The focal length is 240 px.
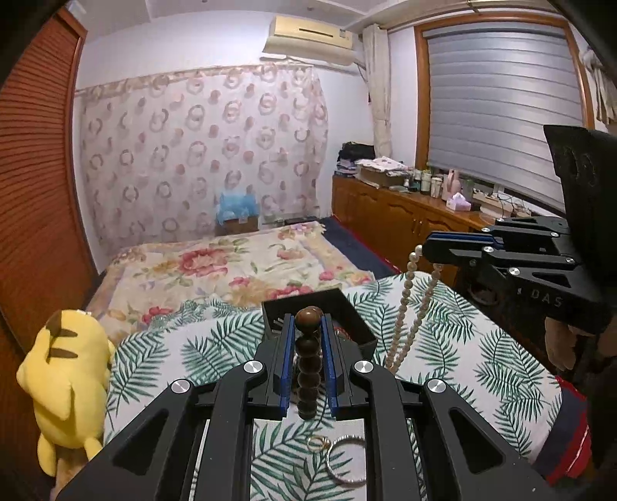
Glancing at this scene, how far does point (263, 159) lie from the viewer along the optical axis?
6.452ft

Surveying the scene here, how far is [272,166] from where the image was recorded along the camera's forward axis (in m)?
2.02

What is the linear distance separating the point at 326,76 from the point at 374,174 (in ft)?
3.84

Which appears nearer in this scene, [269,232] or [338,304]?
[338,304]

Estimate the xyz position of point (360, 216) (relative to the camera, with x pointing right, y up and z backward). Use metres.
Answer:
(0.465, 0.409, -2.048)

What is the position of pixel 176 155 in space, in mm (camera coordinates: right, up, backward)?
(-1100, 895, -1609)

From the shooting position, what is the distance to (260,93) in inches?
65.40

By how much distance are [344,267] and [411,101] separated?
1720mm

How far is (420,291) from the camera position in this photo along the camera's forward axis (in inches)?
18.53

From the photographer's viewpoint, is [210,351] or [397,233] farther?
[397,233]

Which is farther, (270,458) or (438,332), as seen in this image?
(438,332)

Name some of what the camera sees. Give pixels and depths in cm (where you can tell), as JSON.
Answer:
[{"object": "brown wooden bead bracelet", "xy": [308, 362]}, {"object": "floral bedspread", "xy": [239, 269], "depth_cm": 109.5}, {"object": "gold ring", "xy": [317, 442]}, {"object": "wooden cabinet", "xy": [405, 215], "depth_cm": 157.5}, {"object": "yellow plush toy", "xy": [65, 381]}, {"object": "black open box", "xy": [347, 312], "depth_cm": 35.9}]

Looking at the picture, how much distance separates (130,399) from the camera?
0.22 m

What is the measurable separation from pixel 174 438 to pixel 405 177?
201.7 cm

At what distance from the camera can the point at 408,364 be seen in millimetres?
308

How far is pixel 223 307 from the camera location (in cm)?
74.9

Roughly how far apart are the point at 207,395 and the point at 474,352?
415mm

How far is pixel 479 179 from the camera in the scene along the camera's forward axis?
54.20 inches
